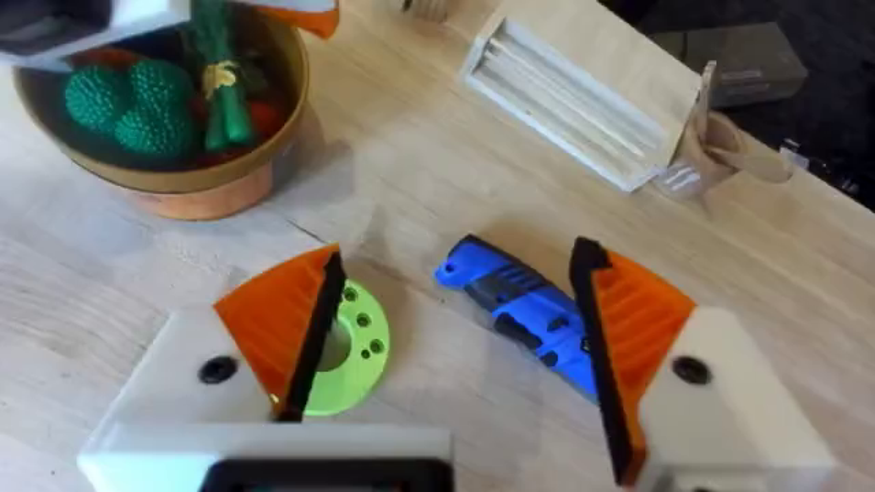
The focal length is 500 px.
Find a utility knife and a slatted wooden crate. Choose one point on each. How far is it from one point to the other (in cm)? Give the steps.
Utility knife: pixel (527, 308), depth ≈ 33.6 cm
Slatted wooden crate: pixel (588, 101), depth ≈ 41.9 cm
Offset in the image plane ≈ 17.4 cm
Depth offset = 41.9 - 33.6 = 8.3 cm
Distance = √(offset in the image plane² + depth offset²) = √(17.4² + 8.3²) = 19.3 cm
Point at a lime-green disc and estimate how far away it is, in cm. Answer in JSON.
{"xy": [349, 347], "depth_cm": 32.2}
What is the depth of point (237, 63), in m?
0.294
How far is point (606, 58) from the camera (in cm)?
41.8
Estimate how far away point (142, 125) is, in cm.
25.2
